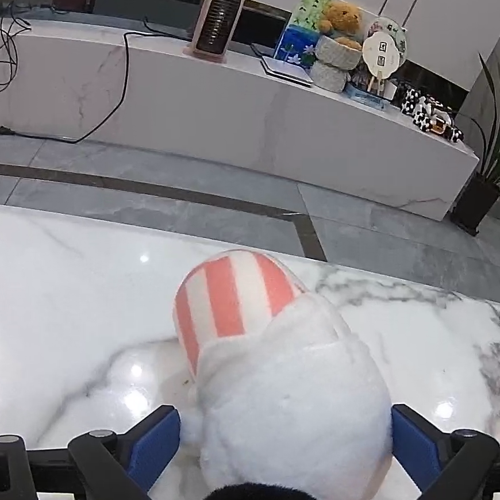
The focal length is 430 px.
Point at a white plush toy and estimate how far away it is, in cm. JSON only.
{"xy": [291, 395], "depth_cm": 12.7}
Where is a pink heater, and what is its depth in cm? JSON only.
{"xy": [224, 1], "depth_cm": 88.6}
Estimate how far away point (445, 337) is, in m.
0.300
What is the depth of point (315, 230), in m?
1.156
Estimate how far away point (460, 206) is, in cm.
159.9
